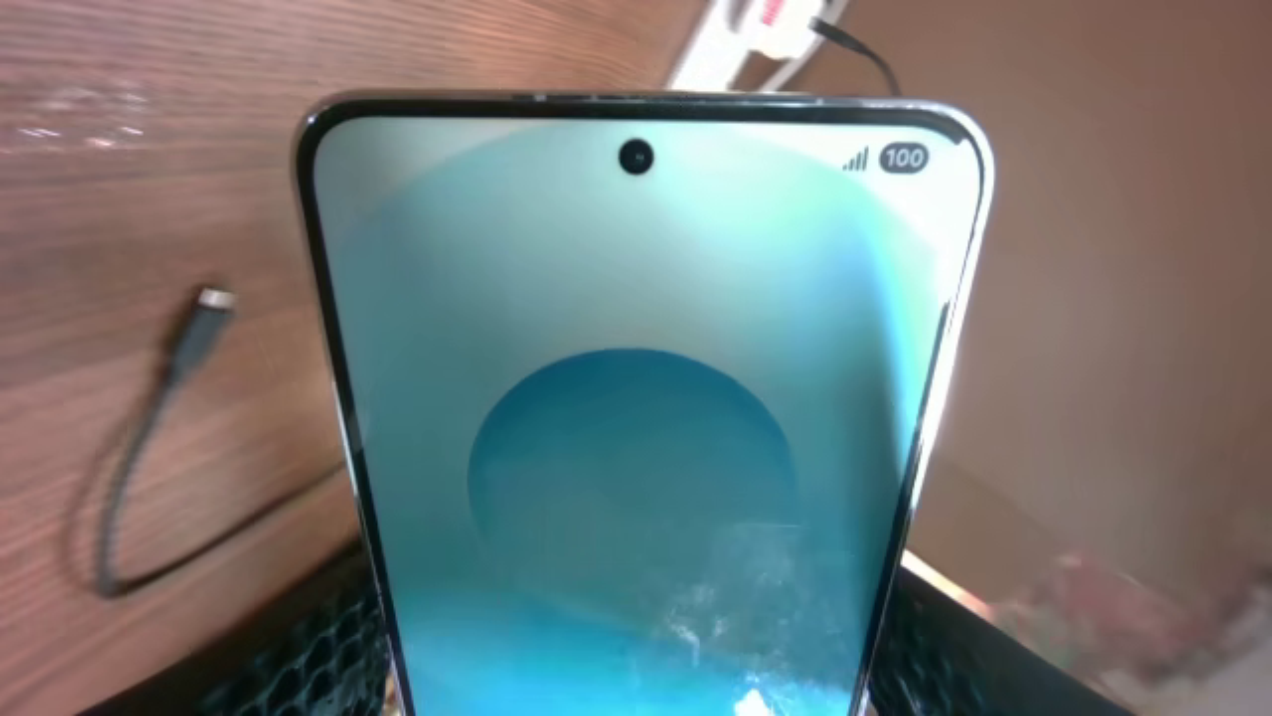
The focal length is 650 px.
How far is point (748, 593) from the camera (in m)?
0.092
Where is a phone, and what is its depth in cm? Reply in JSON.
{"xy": [646, 279], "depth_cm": 7.3}
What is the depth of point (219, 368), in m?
0.240
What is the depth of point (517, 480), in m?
0.084
